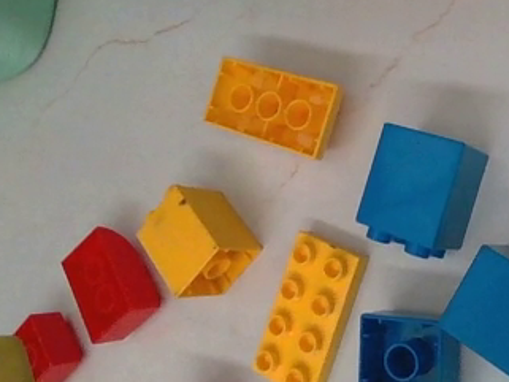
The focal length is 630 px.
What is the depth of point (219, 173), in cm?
30.4
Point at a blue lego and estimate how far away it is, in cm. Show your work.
Pixel: (425, 175)
Endpoints: (404, 246), (437, 136)
Size in pixels = √((437 − 404)² + (246 − 136)²) = 115 px
True size ≈ 4.0 cm
Depth = focal length × true size ÷ size in pixels = 630 × 4.0 ÷ 115 = 21.9 cm
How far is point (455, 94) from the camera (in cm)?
25.0
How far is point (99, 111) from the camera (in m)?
0.354
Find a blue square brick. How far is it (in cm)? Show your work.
Pixel: (408, 368)
Endpoints: (360, 361), (459, 365)
Size in pixels = √((459 − 360)² + (365 − 361)²) = 99 px
True size ≈ 3.6 cm
Depth = focal length × true size ÷ size in pixels = 630 × 3.6 ÷ 99 = 22.9 cm
